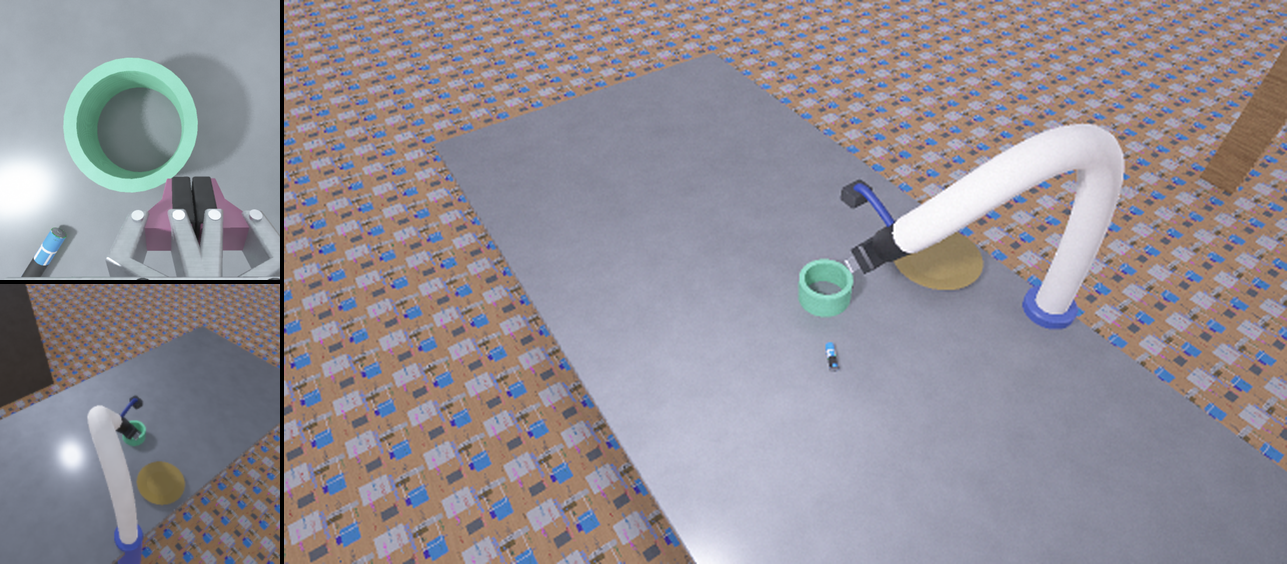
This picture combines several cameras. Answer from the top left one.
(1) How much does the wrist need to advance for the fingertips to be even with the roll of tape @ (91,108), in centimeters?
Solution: 9.4 cm
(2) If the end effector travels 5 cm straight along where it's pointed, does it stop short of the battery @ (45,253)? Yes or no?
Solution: No
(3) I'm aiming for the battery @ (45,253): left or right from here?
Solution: Left
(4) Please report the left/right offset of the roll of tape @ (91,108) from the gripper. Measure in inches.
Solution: 2.8 in left
